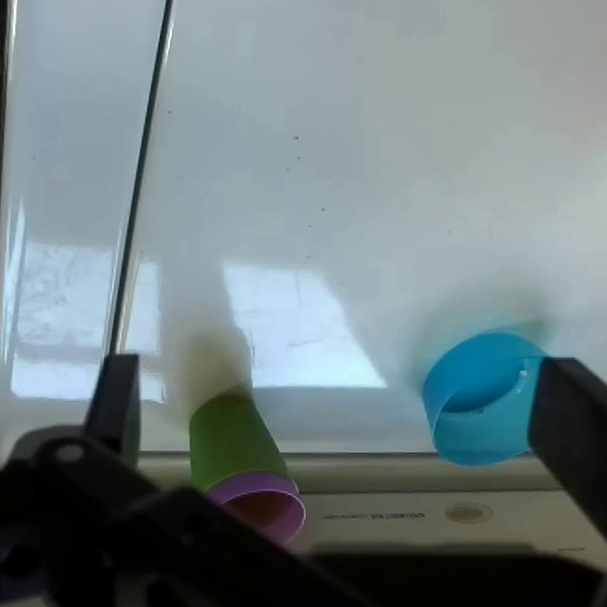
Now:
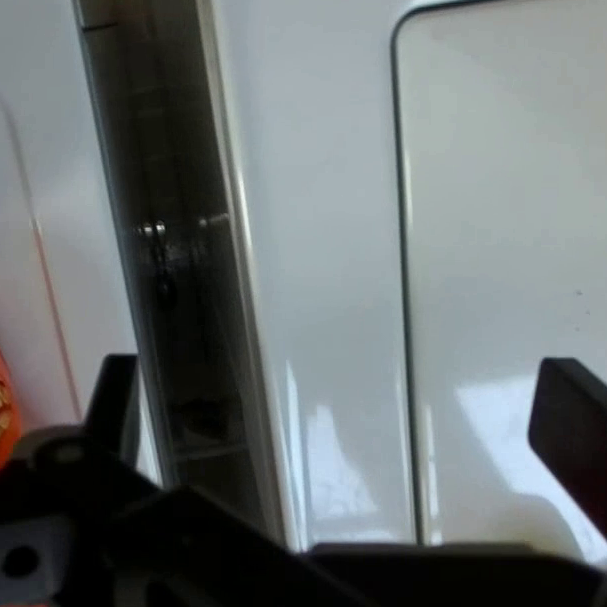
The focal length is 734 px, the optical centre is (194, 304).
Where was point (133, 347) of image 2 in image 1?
out of view
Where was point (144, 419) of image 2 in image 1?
out of view
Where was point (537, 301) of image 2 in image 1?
[260, 145]
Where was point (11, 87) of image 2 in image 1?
out of view
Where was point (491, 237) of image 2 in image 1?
[236, 73]
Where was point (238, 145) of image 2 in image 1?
out of view
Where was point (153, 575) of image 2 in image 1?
on the gripper
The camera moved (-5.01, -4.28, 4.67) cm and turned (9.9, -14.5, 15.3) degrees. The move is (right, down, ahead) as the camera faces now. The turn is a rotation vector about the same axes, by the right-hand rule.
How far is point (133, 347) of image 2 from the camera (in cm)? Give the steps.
Match in image 1: out of view, so can't triangulate
Estimated depth: about 39.1 cm
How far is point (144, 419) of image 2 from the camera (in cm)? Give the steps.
Match in image 1: out of view, so can't triangulate
Estimated depth: about 40.8 cm
